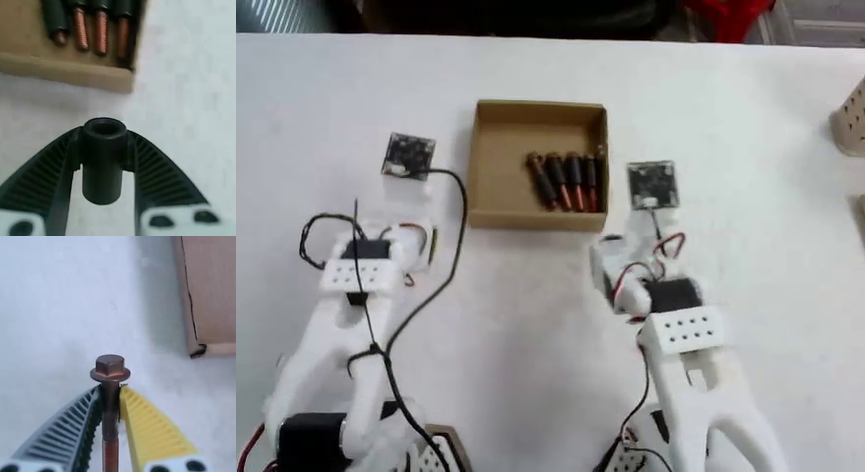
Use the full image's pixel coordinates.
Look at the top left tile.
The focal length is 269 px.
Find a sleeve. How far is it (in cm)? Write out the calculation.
Pixel: (103, 159)
Edge pixels: (93, 203), (109, 118)
Size in the image = √((109 − 93)² + (203 − 118)²) = 86 px
Physical size ≈ 4.0 cm
Depth = focal length × physical size ÷ size in the image = 269 × 4.0 ÷ 86 = 12.5 cm
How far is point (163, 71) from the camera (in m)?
0.20
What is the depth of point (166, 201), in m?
0.08
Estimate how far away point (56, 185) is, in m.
0.09
